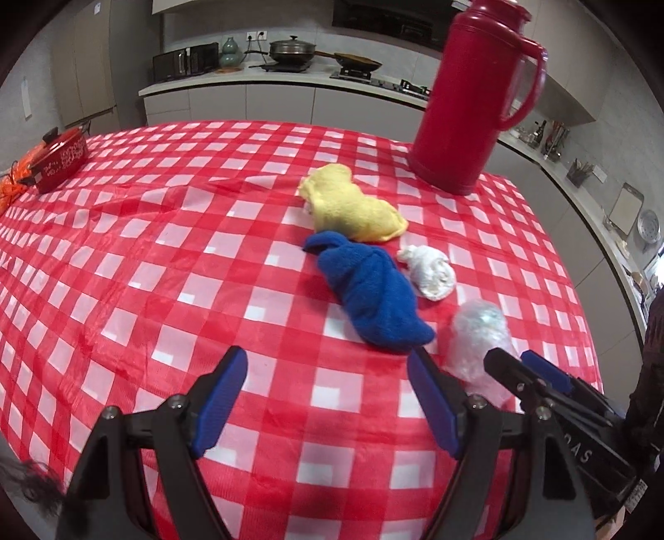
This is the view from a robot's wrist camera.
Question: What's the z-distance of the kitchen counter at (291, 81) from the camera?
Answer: about 115.8 centimetres

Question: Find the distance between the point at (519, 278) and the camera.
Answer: about 26.3 centimetres

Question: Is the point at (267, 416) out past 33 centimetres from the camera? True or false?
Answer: false

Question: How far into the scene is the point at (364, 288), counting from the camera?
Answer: about 17.5 centimetres

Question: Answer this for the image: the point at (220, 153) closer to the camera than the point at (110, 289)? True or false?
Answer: false

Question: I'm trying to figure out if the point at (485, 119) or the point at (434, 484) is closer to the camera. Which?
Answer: the point at (434, 484)

